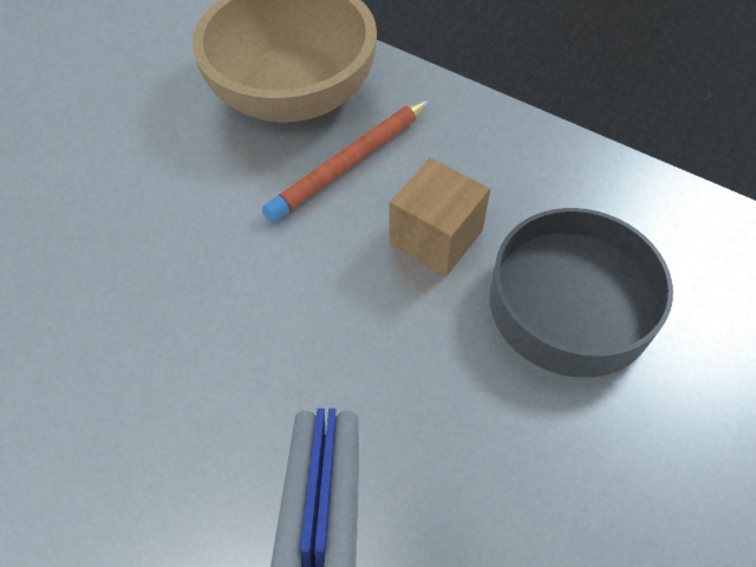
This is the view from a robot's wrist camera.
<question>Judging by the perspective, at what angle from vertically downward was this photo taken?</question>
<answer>32°</answer>
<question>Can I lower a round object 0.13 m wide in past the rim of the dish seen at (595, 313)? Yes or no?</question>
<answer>no</answer>
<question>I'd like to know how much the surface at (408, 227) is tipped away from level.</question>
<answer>90°</answer>
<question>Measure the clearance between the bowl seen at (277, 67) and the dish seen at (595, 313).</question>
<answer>0.10 m</answer>
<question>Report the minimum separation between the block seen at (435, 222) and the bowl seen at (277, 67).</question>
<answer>0.06 m</answer>
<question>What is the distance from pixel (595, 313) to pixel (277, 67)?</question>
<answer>0.20 m</answer>
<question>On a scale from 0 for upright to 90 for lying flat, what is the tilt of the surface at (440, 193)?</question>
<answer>90°</answer>
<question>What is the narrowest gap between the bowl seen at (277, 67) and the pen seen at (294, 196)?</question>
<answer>0.02 m</answer>
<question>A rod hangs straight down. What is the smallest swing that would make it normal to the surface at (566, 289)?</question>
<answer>0°</answer>
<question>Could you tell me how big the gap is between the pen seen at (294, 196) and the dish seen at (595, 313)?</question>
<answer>0.08 m</answer>
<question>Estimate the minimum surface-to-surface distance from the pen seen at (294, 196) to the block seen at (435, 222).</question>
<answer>0.04 m</answer>
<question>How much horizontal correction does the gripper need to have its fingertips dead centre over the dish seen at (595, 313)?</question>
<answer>0.13 m</answer>
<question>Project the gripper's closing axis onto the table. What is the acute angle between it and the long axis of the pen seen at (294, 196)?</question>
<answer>44°</answer>
